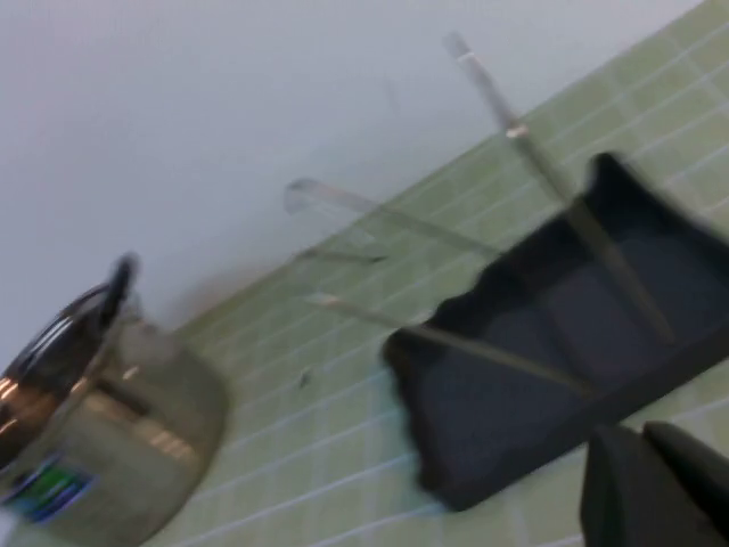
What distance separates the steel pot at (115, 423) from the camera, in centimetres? 52.2 centimetres
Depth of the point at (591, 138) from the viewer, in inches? 20.0 inches
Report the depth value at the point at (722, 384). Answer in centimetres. 32.0 centimetres
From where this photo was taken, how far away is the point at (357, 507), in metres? 0.414 metres
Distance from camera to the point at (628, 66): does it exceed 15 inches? Yes
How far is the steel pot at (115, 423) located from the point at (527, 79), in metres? 0.428 metres
